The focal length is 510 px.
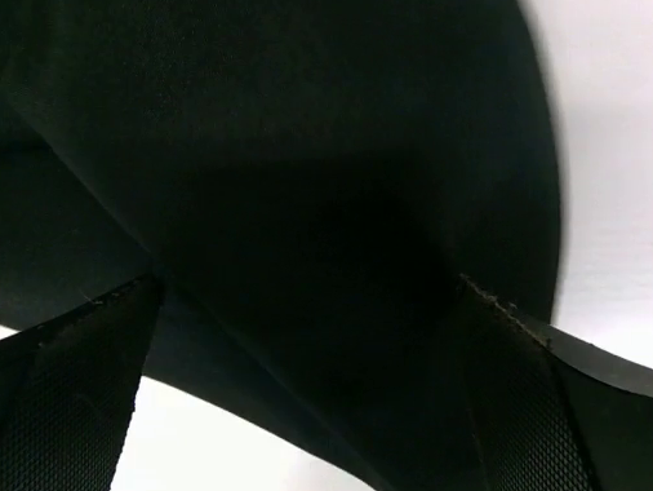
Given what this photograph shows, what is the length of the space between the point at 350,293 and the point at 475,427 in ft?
0.204

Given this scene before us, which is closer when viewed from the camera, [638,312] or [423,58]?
[423,58]

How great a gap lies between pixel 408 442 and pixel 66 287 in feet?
0.446

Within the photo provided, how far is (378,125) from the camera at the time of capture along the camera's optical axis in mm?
163

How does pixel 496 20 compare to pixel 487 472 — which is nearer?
pixel 487 472

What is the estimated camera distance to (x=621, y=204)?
196 mm

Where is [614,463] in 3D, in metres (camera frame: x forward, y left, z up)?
(0.066, -0.037, -0.028)

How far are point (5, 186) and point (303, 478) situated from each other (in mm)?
175

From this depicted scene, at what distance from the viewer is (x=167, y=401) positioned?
0.232 metres

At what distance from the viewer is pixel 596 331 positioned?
0.208 m

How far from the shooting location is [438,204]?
0.561ft

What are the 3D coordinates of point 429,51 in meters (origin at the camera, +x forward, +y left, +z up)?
(0.163, -0.034, 0.064)

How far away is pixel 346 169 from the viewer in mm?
164

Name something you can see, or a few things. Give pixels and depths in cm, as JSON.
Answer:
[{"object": "mat", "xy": [271, 105], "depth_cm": 15.9}]

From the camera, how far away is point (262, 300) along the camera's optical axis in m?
0.170

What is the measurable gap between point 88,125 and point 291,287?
0.272ft

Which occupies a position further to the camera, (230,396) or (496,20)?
(230,396)

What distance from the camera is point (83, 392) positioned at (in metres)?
0.104
